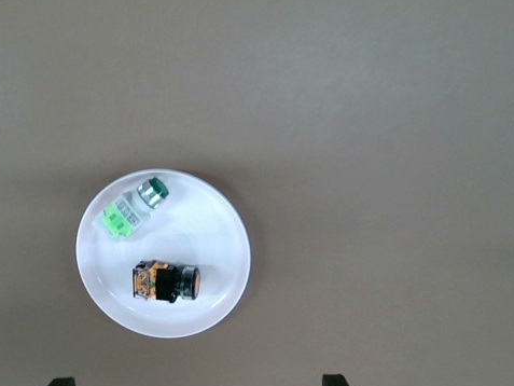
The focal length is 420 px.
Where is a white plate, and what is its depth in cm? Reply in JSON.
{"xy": [196, 229], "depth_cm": 44.2}
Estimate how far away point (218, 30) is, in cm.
39.3
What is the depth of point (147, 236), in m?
0.448
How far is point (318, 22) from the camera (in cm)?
38.6
